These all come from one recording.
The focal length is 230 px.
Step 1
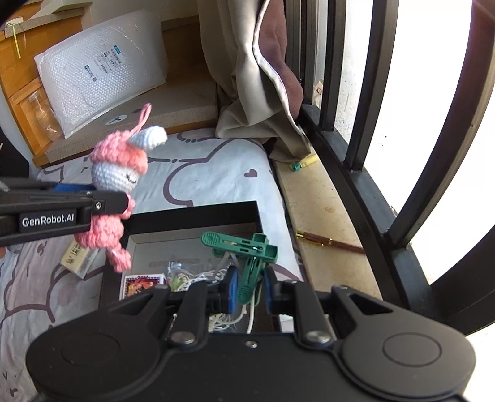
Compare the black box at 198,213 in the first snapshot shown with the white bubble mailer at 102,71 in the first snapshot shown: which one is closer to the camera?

Of the black box at 198,213 in the first snapshot shown and the white bubble mailer at 102,71 in the first snapshot shown, the one in front from the camera's view is the black box.

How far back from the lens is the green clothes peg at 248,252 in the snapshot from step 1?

The depth of the green clothes peg at 248,252 in the snapshot from step 1 is 139 mm.

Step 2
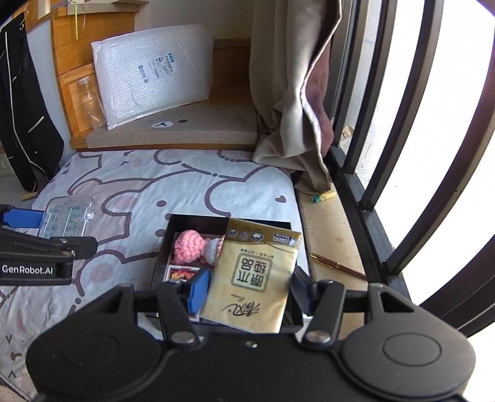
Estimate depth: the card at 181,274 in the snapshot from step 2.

The estimated depth of the card at 181,274 in the snapshot from step 2 from the camera is 339 mm.

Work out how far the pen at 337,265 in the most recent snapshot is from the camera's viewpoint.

The estimated depth of the pen at 337,265 in the most recent snapshot from the camera is 456 mm.

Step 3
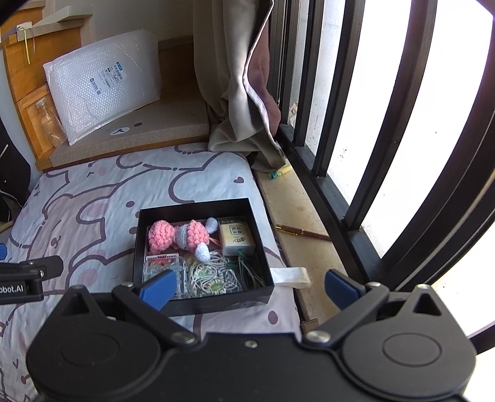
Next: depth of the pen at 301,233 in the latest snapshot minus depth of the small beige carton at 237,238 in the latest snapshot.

Relative to the small beige carton at 237,238 in the latest snapshot, the pen at 301,233 in the latest snapshot is further back by 128 mm.

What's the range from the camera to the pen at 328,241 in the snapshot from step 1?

Seen from the camera, the pen at 328,241 in the snapshot from step 1 lies at a depth of 389 mm.

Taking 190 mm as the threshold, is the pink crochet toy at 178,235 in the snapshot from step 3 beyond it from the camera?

Yes

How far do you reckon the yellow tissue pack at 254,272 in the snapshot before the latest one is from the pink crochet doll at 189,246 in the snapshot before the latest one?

A string stretched from the yellow tissue pack at 254,272 in the snapshot before the latest one to the pink crochet doll at 189,246 in the snapshot before the latest one would measure 239 mm.

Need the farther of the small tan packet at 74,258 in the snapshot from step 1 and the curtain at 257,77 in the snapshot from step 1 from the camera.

In terms of distance to the camera, between the small tan packet at 74,258 in the snapshot from step 1 and the curtain at 257,77 in the snapshot from step 1 the larger belongs to the curtain.

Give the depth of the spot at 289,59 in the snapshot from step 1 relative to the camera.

Along the camera's viewing axis, the spot at 289,59 in the snapshot from step 1 is 480 mm out.

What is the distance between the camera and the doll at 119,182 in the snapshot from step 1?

The camera is separated from the doll at 119,182 in the snapshot from step 1 by 161 mm.

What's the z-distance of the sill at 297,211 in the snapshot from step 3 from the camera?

The scene depth at the sill at 297,211 in the snapshot from step 3 is 566 mm.

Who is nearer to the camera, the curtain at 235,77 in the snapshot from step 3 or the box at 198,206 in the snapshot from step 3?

Measured from the camera, the closer of the curtain at 235,77 in the snapshot from step 3 and the box at 198,206 in the snapshot from step 3 is the box.

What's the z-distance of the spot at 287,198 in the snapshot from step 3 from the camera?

The z-distance from the camera to the spot at 287,198 in the snapshot from step 3 is 594 mm.

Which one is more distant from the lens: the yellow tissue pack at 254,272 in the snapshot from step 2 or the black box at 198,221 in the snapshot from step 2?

Of the yellow tissue pack at 254,272 in the snapshot from step 2 and the black box at 198,221 in the snapshot from step 2, the more distant from the viewpoint is the black box.

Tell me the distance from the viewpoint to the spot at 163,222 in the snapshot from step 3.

Relative to the camera, the spot at 163,222 in the snapshot from step 3 sits at a depth of 388 mm.

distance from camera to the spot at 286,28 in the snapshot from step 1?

From the lens, the spot at 286,28 in the snapshot from step 1 is about 423 mm away.

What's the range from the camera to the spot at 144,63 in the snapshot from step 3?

The camera is separated from the spot at 144,63 in the snapshot from step 3 by 650 mm.

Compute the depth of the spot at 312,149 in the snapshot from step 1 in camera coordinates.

The spot at 312,149 in the snapshot from step 1 sits 516 mm from the camera.

